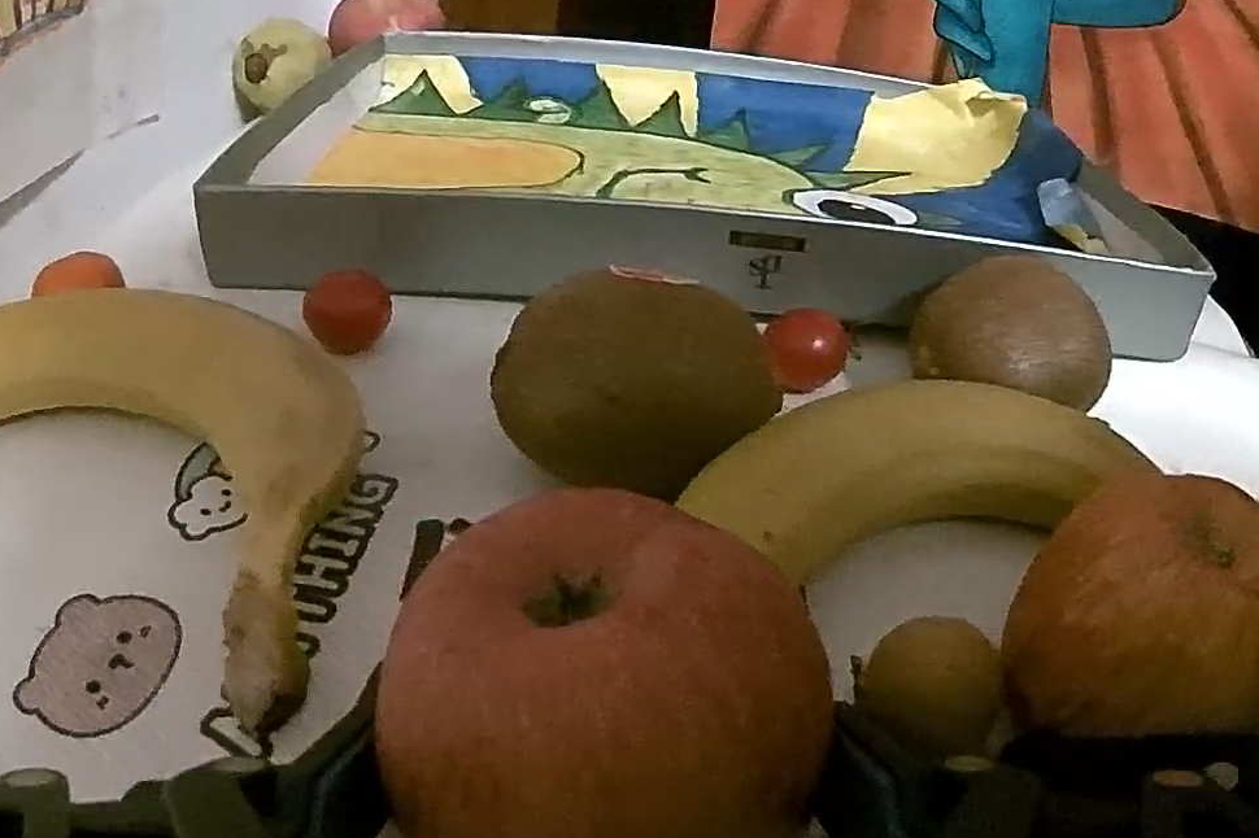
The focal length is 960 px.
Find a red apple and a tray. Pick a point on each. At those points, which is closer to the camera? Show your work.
Red apple: pixel (605, 685), depth ≈ 11.1 cm
Tray: pixel (806, 240), depth ≈ 28.4 cm
Compare the depths: 11.1 < 28.4
Closer: red apple
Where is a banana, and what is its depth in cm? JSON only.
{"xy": [208, 369], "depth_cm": 22.0}
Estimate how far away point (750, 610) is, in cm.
12.2
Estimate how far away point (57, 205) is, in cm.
31.8
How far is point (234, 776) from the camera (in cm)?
9.7
